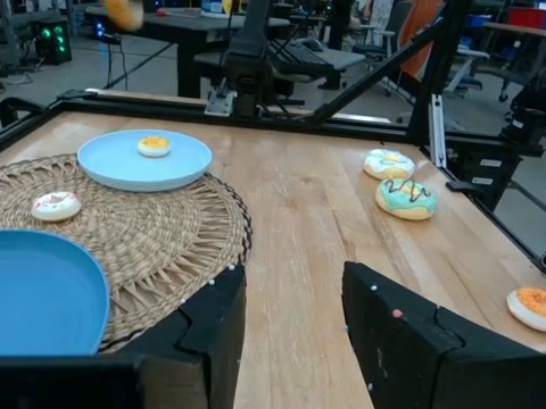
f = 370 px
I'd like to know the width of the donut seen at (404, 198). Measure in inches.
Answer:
3.0
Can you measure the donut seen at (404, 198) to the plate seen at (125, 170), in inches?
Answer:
15.0
